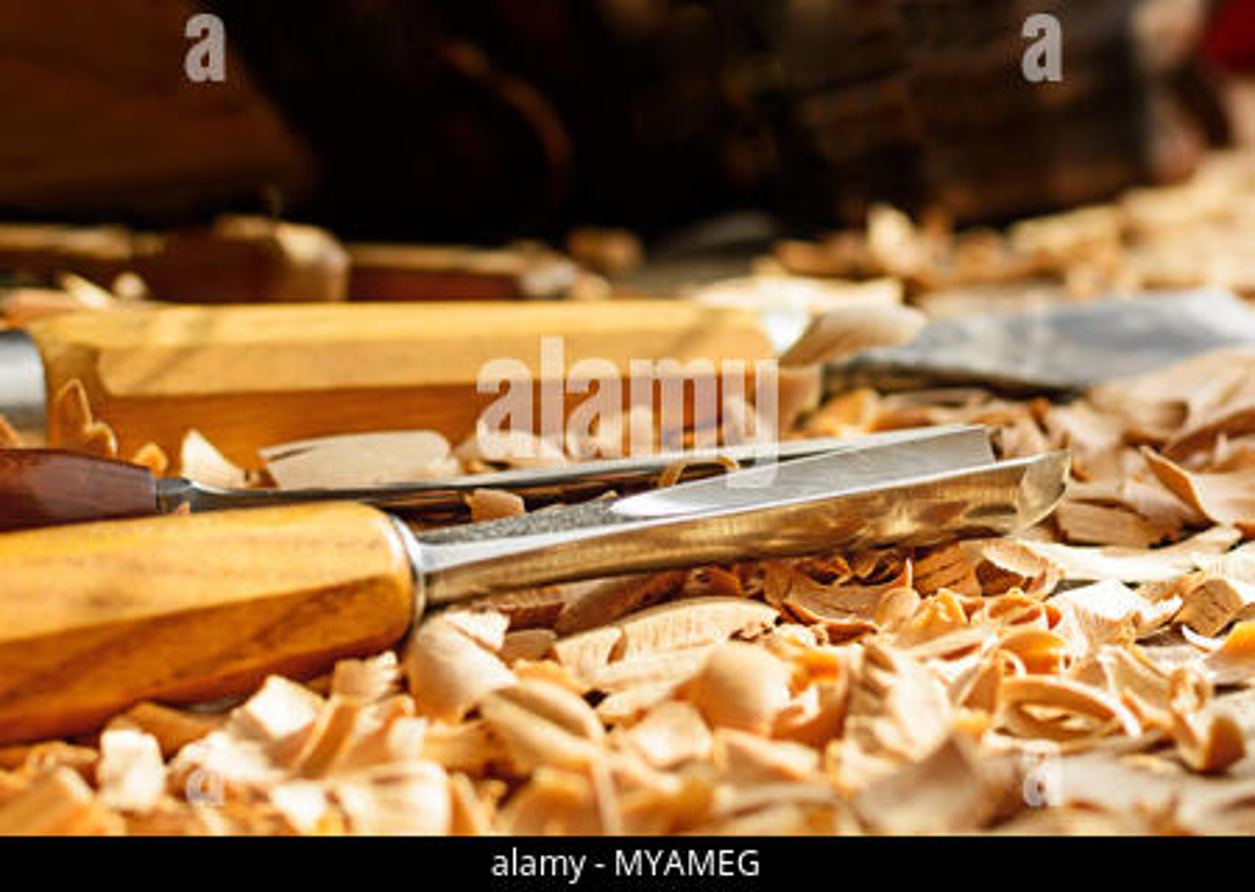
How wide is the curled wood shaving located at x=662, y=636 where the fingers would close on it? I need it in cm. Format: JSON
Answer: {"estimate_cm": 1.1}
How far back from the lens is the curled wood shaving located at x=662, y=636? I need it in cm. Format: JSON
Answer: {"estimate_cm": 27.9}
